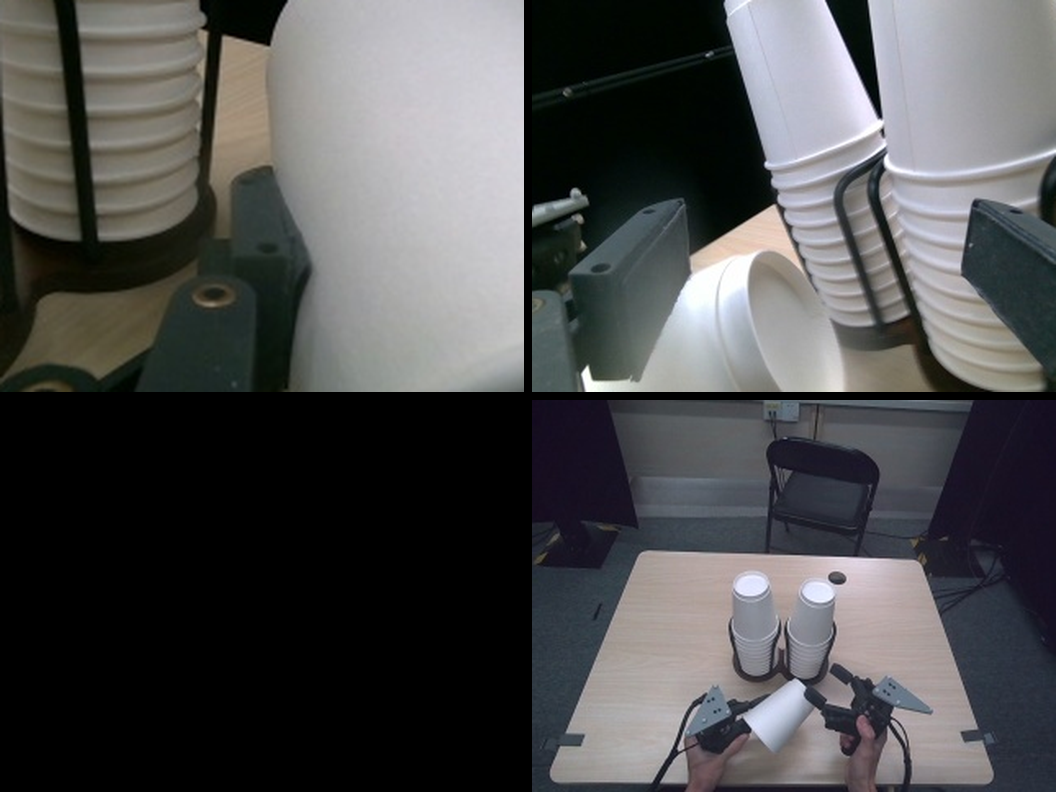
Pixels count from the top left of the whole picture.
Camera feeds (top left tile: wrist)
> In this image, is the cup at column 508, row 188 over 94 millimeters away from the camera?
Nope
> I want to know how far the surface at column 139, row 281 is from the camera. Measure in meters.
That's 0.216 meters.
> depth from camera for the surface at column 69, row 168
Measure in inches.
Its depth is about 7.6 inches.
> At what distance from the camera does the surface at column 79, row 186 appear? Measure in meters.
It's 0.190 meters away.
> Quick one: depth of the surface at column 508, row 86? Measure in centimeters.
About 7.4 centimeters.
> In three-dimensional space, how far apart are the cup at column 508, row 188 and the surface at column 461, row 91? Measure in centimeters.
I get 1.9 centimeters.
